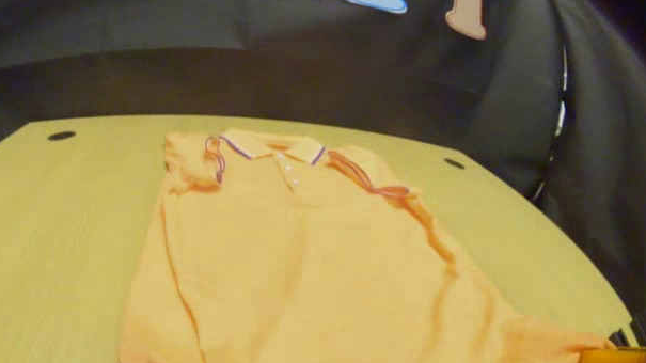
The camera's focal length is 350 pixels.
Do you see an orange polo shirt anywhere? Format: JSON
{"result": true}
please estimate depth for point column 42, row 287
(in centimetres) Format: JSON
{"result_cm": 18.9}
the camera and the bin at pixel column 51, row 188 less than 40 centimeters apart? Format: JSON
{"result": null}
